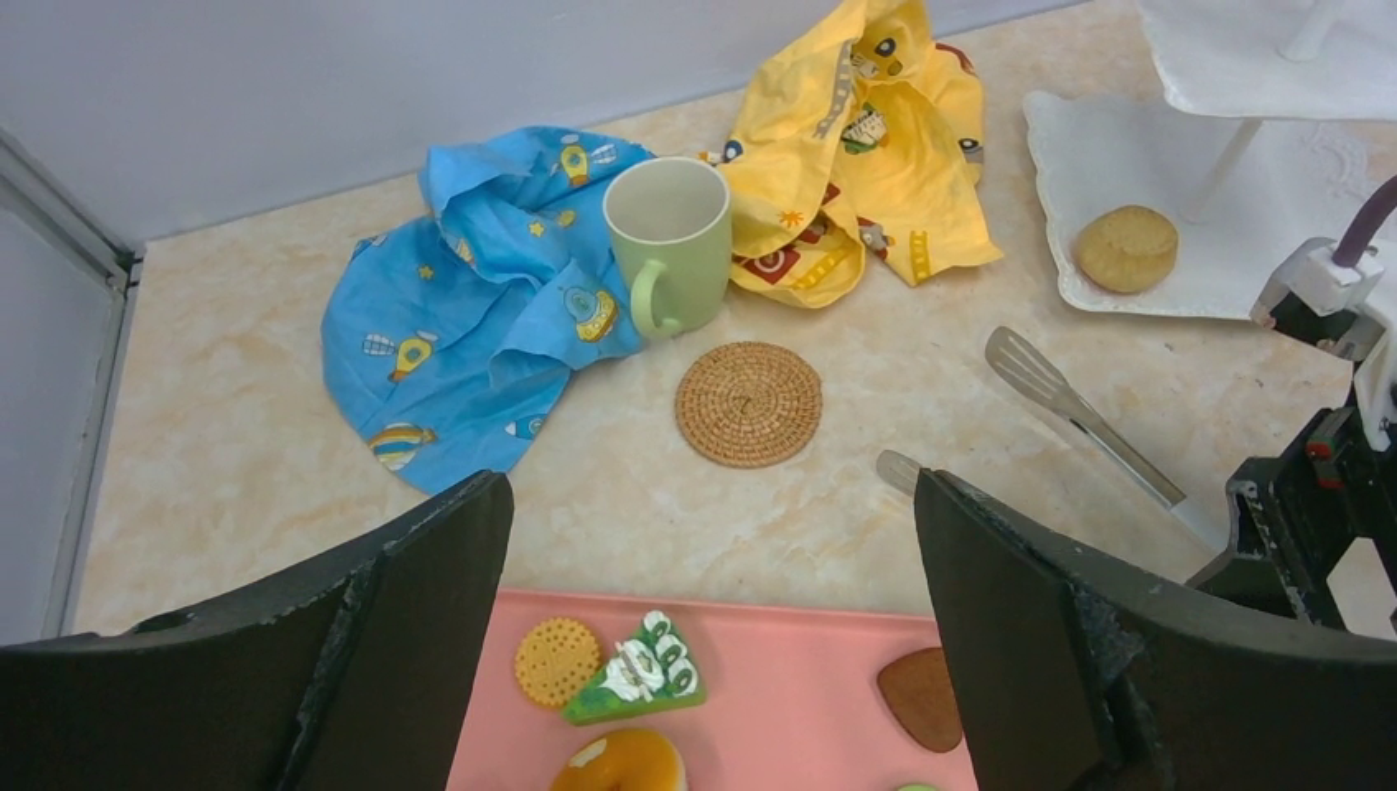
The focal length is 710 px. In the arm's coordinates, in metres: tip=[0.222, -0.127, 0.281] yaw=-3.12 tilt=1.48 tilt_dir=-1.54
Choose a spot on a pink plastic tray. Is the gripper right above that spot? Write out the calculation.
Pink plastic tray: pixel (793, 729)
Where the gripper would land: (749, 730)
Error right in the image ≈ 0.023 m
Error up in the image ≈ 0.001 m
Image right, in the arm's axes = (cos(yaw), sin(yaw)) = (cos(-3.12), sin(-3.12)) = (-1.000, -0.022)
Image up, in the arm's axes = (-sin(yaw), cos(yaw)) = (0.022, -1.000)
Move = error right × image right + error up × image up = 0.023 × (-1.000, -0.022) + 0.001 × (0.022, -1.000) = (-0.023, -0.002) m
Goal = tip + move = (0.222, -0.127) + (-0.023, -0.002) = (0.199, -0.129) m
Length of the move = √((-0.023)² + (-0.002)²) = 0.023 m
Lined up (within 0.02 m)? 0.023 ≥ 0.02, so no
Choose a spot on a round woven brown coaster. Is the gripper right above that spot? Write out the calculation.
Round woven brown coaster: pixel (748, 388)
Where the gripper would land: (749, 730)
Error right in the image ≈ 0.006 m
Error up in the image ≈ 0.212 m
Image right, in the arm's axes = (cos(yaw), sin(yaw)) = (cos(-3.12), sin(-3.12)) = (-1.000, -0.022)
Image up, in the arm's axes = (-sin(yaw), cos(yaw)) = (0.022, -1.000)
Move = error right × image right + error up × image up = 0.006 × (-1.000, -0.022) + 0.212 × (0.022, -1.000) = (-0.001, -0.212) m
Goal = tip + move = (0.222, -0.127) + (-0.001, -0.212) = (0.221, -0.339) m
Length of the move = √((-0.001)² + (-0.212)²) = 0.212 m
Lined up (within 0.02 m)? 0.212 ≥ 0.02, so no
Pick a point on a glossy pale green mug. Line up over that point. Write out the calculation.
Glossy pale green mug: pixel (666, 201)
Where the gripper would land: (749, 730)
Error right in the image ≈ -0.045 m
Error up in the image ≈ 0.316 m
Image right, in the arm's axes = (cos(yaw), sin(yaw)) = (cos(-3.12), sin(-3.12)) = (-1.000, -0.022)
Image up, in the arm's axes = (-sin(yaw), cos(yaw)) = (0.022, -1.000)
Move = error right × image right + error up × image up = -0.045 × (-1.000, -0.022) + 0.316 × (0.022, -1.000) = (0.052, -0.315) m
Goal = tip + move = (0.222, -0.127) + (0.052, -0.315) = (0.274, -0.442) m
Length of the move = √(0.052² + (-0.315)²) = 0.319 m
Lined up before moving (within 0.02 m)? 0.319 ≥ 0.02, so no
